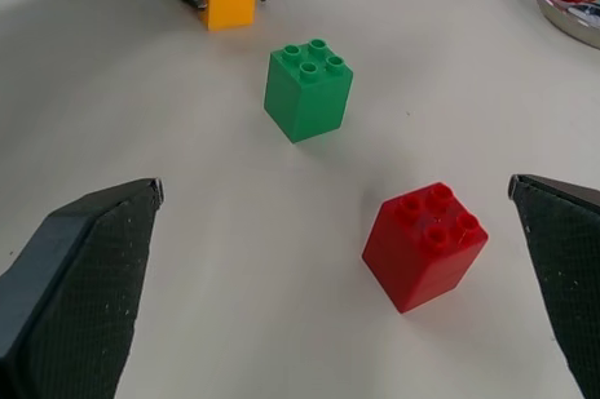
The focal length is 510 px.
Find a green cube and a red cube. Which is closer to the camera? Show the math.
Green cube: pixel (309, 78), depth ≈ 24.3 cm
Red cube: pixel (423, 244), depth ≈ 18.5 cm
Compare the depths: 18.5 < 24.3
Closer: red cube
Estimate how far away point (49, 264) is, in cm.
6.5
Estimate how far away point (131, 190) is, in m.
0.09
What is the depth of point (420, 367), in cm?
19.8
